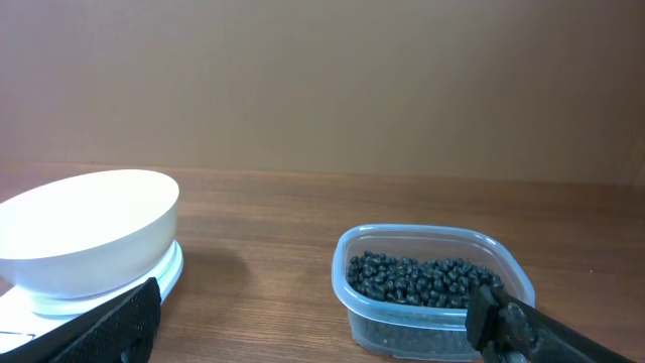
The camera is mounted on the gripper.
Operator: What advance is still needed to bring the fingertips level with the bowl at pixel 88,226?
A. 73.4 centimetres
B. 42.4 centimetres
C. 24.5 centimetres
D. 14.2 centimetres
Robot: C. 24.5 centimetres
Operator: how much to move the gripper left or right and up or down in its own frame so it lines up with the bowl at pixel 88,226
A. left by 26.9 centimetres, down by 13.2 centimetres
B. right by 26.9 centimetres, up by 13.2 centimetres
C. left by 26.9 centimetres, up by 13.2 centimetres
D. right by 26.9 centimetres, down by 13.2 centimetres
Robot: A. left by 26.9 centimetres, down by 13.2 centimetres
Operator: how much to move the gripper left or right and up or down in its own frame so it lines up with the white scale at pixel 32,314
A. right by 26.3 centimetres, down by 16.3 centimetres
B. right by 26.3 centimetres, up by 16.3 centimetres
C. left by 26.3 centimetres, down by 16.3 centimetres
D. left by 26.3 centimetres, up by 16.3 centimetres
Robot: C. left by 26.3 centimetres, down by 16.3 centimetres
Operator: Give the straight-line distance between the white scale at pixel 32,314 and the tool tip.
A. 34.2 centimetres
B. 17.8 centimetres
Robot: A. 34.2 centimetres
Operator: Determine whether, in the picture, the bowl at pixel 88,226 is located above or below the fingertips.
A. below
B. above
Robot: B. above
